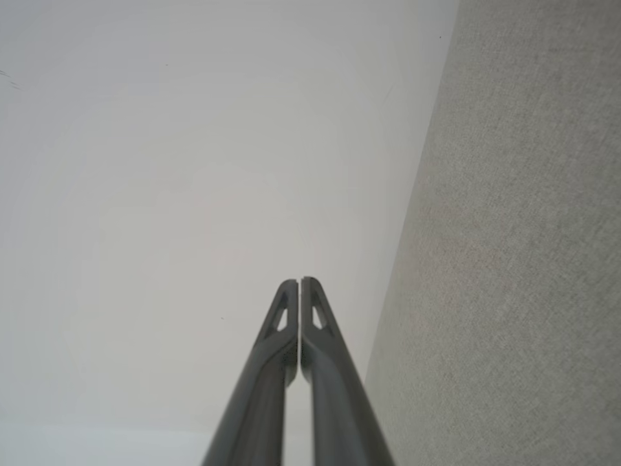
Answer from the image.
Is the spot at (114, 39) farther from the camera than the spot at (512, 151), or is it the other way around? The spot at (114, 39).
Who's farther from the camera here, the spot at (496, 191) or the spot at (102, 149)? The spot at (102, 149).
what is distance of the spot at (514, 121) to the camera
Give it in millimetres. 209 mm.
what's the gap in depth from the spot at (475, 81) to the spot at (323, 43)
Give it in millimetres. 181 mm.
